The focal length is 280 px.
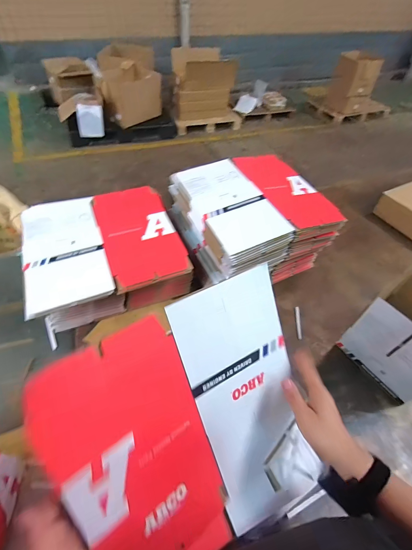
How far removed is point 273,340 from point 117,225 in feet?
1.551

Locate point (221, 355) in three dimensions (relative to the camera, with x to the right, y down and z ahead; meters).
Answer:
(0.022, 0.115, 0.396)

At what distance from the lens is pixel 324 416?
0.378 m

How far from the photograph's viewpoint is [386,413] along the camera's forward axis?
1.944ft

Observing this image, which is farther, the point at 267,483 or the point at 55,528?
the point at 267,483

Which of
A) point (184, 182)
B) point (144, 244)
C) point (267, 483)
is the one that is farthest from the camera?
point (184, 182)

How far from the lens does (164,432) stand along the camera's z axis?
1.200 ft

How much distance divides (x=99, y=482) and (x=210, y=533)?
22.9 centimetres

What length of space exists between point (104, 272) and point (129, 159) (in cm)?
194.9

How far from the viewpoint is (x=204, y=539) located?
40.7 centimetres

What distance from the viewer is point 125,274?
59.8 centimetres

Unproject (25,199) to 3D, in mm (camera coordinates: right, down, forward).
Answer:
(-1431, -599, 2193)

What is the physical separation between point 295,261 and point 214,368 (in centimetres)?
49.6

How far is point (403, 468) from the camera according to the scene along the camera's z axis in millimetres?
522

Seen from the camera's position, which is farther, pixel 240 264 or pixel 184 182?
pixel 184 182

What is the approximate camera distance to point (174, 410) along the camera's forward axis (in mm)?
376

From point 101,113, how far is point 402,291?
270.5 centimetres

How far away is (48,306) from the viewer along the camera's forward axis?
53.8 centimetres

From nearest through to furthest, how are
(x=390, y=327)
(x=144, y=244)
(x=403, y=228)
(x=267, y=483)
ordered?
(x=267, y=483) → (x=390, y=327) → (x=144, y=244) → (x=403, y=228)

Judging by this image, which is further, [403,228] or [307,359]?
[403,228]

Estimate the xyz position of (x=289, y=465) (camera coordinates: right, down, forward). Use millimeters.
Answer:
(140, 319, 465)

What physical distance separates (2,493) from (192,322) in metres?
0.406

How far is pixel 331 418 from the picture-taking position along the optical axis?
14.73 inches
